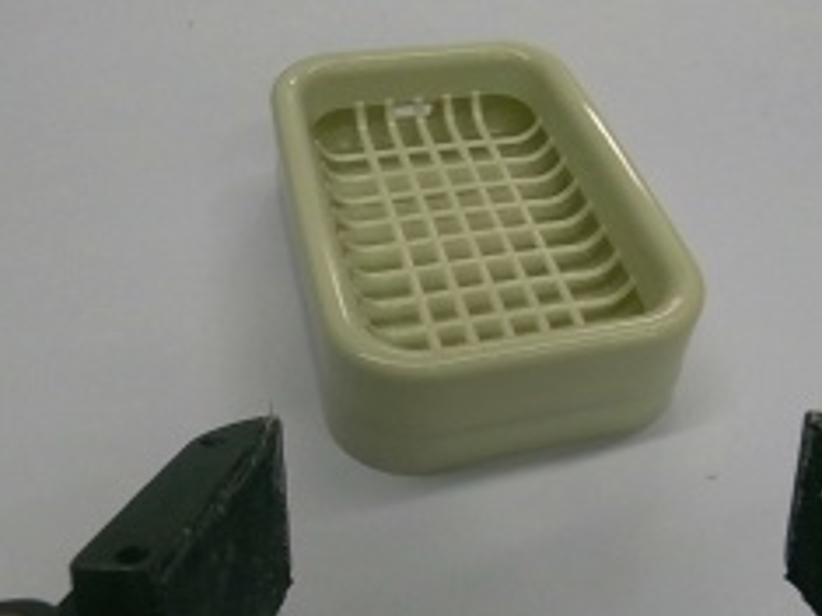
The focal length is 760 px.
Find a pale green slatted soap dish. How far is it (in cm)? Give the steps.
Position in the image: (505, 288)
Edge pixels: (307, 277), (660, 209)
Size in the image = sqrt((660 - 307)^2 + (277 - 209)^2) = 359 px
True size: about 8.4 cm
Depth = focal length * true size / size in the image = 760 * 8.4 / 359 = 17.8 cm
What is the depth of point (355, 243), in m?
0.192
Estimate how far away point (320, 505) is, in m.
0.163
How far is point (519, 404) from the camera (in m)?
0.158
